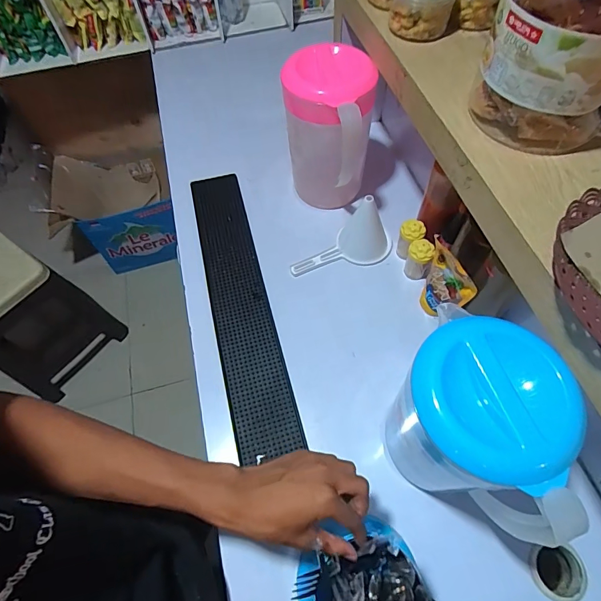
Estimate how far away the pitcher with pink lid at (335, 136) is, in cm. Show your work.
Edge pixels: (329, 43), (329, 210)
Real size: about 30.6 cm
Size in the image = 210 - 43 = 167 px
Focal length: about 390 px
Distance = focal length * real size / size in the image = 390 * 30.6 / 167 = 71.5 cm
